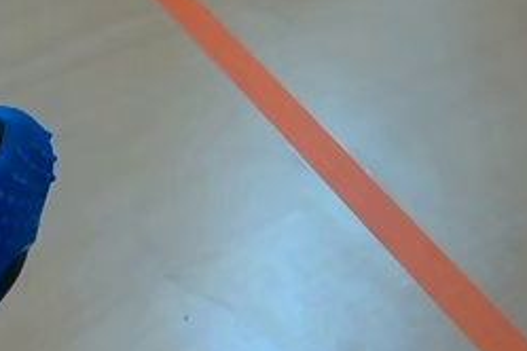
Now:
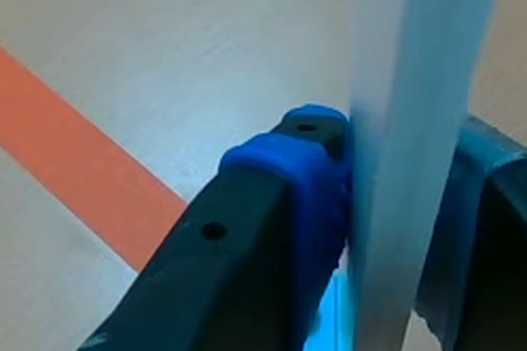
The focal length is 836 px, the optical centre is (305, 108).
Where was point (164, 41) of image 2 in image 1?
[347, 81]
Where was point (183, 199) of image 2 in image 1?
[348, 155]
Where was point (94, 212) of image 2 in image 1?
[306, 152]
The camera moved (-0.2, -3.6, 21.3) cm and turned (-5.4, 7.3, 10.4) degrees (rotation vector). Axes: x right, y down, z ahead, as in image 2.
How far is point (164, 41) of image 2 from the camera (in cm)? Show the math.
In image 1: (347, 81)
Lens distortion: small
Without the rotation = (347, 81) rotated by (5.4, -7.3, -10.4) degrees = (228, 4)
Shift in x = 228 - 164 = 64 px
Pixels from centre = 228 - 305 = -77 px
Depth = (focal length * move right - pixels from centre * move ahead) / shift = (836 * (-0.2) - (-77) * 21.3) / 64 = (-167.2 - (-1640.1)) / 64 = 1472.9 / 64 = 23.0 cm
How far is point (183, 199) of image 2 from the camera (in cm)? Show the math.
In image 1: (348, 155)
Lens distortion: small
Without the rotation = (348, 155) rotated by (5.4, -7.3, -10.4) degrees = (242, 78)
Shift in y = 78 - 199 = -121 px
Pixels from centre = 78 - 108 = -30 px
Depth = (focal length * move down - pixels from centre * move ahead) / shift = (836 * (-3.6) - (-30) * 21.3) / (-121) = (-3009.6 - (-639)) / (-121) = -2370.6 / (-121) = 19.6 cm
